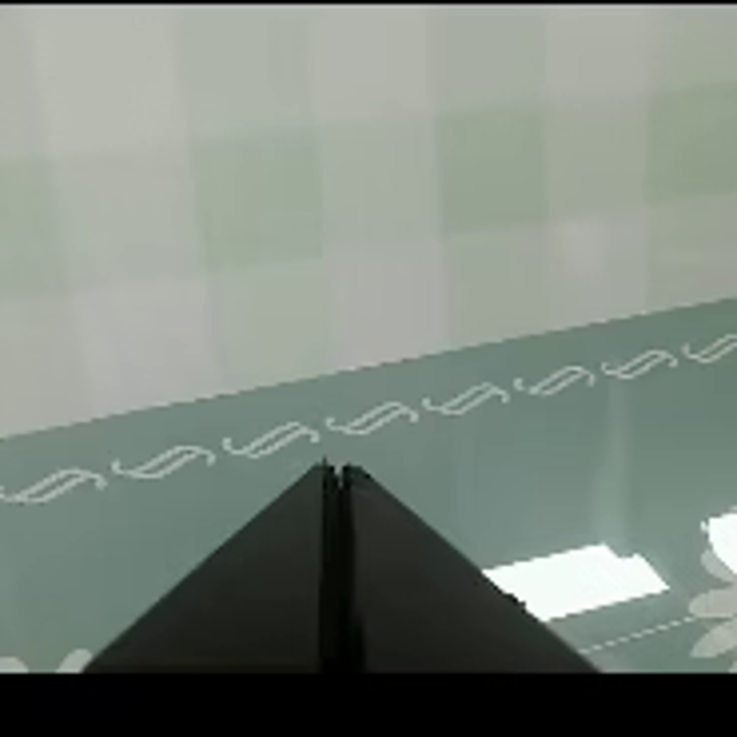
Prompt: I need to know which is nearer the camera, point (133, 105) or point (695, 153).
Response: point (133, 105)

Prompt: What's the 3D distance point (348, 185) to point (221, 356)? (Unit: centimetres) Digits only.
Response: 6.7

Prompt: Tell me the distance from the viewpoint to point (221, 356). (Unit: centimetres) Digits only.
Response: 29.9

